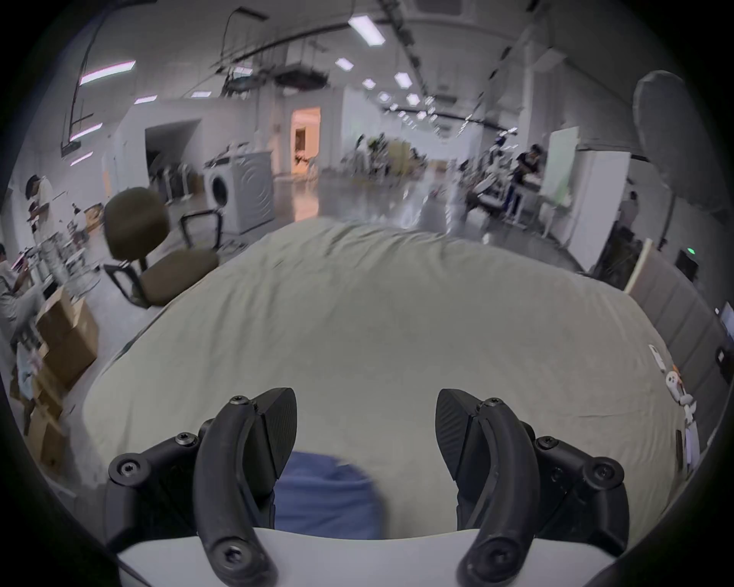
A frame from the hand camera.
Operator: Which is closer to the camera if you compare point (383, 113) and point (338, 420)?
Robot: point (338, 420)
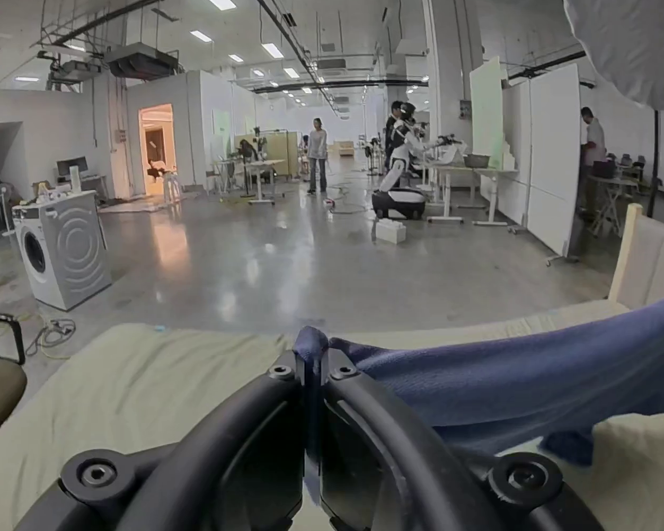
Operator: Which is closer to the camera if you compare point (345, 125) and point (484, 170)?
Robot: point (484, 170)
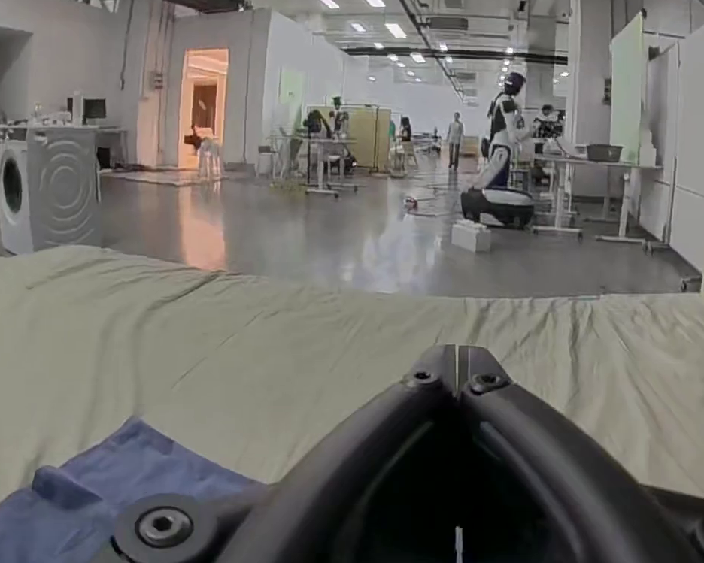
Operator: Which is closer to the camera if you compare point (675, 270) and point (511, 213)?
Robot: point (675, 270)
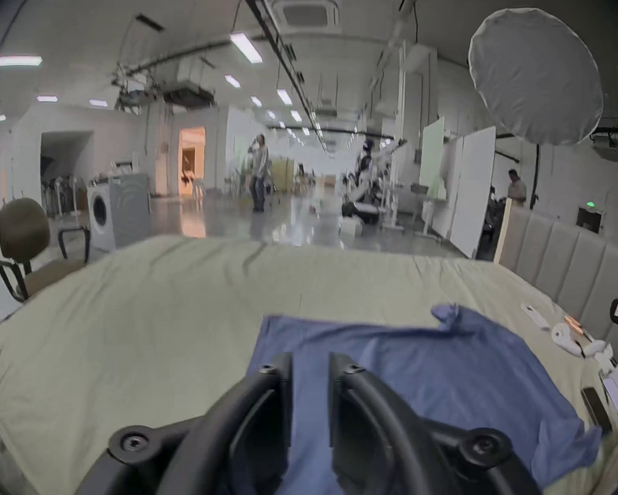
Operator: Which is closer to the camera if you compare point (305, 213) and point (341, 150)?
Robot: point (305, 213)
